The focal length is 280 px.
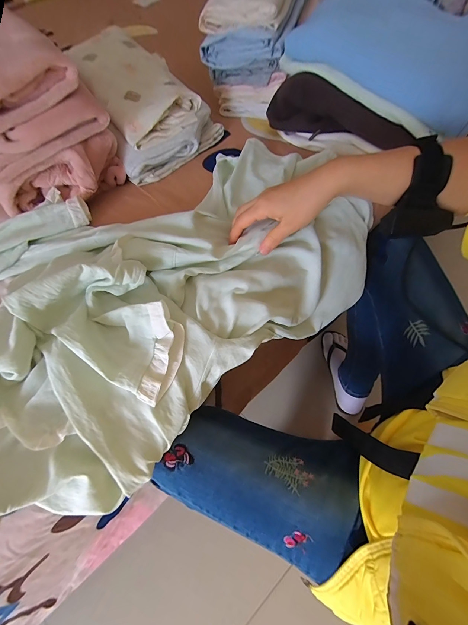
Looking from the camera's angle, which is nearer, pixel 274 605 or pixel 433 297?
pixel 433 297

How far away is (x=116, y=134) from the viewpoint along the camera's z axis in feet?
1.62

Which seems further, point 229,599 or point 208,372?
point 229,599

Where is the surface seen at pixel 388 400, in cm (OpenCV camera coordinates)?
(26.4, 15.0, 48.6)

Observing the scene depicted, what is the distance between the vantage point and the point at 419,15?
419mm

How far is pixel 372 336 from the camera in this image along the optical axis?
0.56 m

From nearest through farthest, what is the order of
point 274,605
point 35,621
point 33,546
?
point 33,546 → point 35,621 → point 274,605

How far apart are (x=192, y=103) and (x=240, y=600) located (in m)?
1.01

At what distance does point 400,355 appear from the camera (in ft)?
1.62

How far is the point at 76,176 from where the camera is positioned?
0.44 meters

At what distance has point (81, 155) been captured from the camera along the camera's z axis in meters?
0.43

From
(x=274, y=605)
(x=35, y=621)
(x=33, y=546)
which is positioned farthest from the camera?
(x=274, y=605)

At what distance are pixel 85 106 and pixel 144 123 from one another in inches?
3.91

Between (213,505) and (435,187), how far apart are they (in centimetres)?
46.1

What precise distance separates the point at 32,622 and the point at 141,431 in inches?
14.79

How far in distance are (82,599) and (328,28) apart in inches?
47.13

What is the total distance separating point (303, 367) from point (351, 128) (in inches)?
22.97

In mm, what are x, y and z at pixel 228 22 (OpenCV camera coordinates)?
(-8, -478, 468)

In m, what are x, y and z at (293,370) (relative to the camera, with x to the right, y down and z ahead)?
(0.174, 0.168, 0.828)

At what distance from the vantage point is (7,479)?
0.29 metres

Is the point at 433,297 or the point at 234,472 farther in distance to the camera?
the point at 433,297

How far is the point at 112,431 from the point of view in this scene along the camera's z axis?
1.065ft

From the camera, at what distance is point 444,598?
6.33 inches
